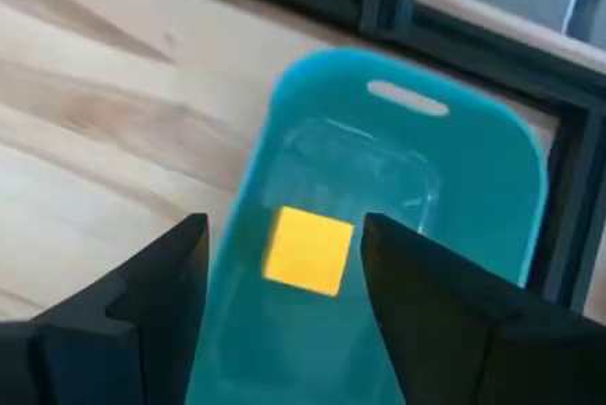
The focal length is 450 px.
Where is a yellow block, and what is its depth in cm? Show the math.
Pixel: (305, 259)
Edges: (270, 241), (345, 261)
Apparent size = √((345 - 270)² + (261 - 241)²) = 78 px
Real size ≈ 3.2 cm
Distance = focal length × real size / apparent size = 450 × 3.2 / 78 = 18.5 cm
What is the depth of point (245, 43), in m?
0.226
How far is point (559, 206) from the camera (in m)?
0.206
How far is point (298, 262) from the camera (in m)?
0.178
